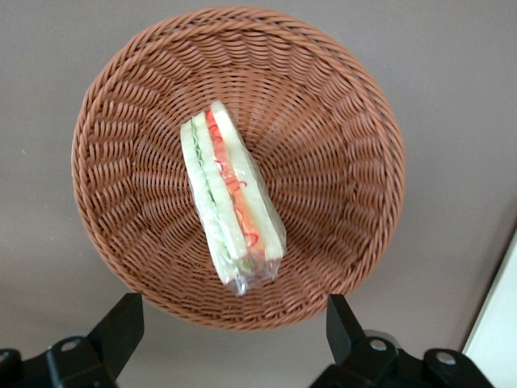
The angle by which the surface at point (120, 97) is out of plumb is 29°.
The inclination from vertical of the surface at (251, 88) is 87°.
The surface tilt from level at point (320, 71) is 66°.
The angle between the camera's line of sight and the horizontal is 74°.
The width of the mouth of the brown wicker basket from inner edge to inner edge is 27 cm.
